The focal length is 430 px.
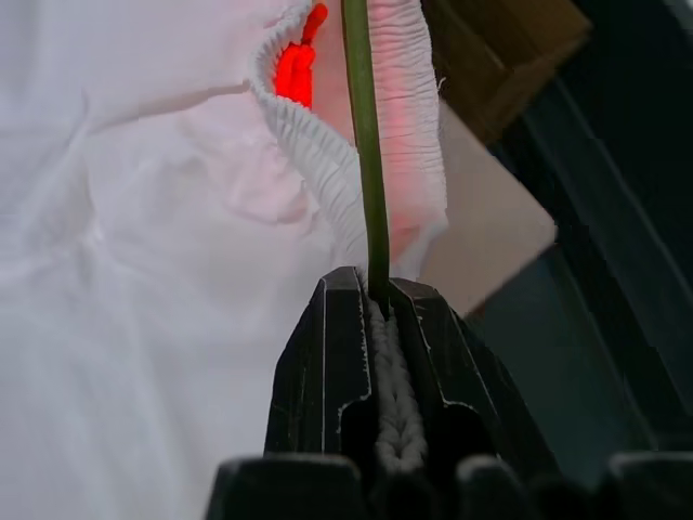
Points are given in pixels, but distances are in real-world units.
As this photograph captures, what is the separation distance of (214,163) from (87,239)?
8.8 cm

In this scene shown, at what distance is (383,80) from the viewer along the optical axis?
13.0 cm

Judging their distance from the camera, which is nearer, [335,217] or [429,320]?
[429,320]

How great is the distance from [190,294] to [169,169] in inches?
2.93

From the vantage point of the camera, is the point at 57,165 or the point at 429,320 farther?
the point at 57,165

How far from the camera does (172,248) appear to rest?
0.228 m

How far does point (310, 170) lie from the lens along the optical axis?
0.116 metres

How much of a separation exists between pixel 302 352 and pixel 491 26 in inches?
39.65

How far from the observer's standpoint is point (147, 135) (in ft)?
0.826

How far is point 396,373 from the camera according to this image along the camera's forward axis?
6.6 cm

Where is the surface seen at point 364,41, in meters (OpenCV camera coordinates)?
(0.004, -0.037, 0.074)

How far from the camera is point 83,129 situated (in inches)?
9.95

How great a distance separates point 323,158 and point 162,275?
0.476 ft

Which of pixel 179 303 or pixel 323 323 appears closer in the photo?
pixel 323 323

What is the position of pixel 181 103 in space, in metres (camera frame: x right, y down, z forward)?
(-0.095, -0.093, 0.258)

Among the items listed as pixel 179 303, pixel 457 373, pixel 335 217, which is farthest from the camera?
pixel 179 303

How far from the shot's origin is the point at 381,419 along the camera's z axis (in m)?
0.060

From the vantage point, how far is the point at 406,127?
0.430ft

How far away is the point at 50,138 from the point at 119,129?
4.0 cm

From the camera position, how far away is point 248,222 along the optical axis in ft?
0.766

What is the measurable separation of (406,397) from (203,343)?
0.600 ft

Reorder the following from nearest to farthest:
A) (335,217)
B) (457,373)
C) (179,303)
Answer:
(457,373) < (335,217) < (179,303)

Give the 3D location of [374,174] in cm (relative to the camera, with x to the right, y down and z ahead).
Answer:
(0.6, -1.6, 8.1)
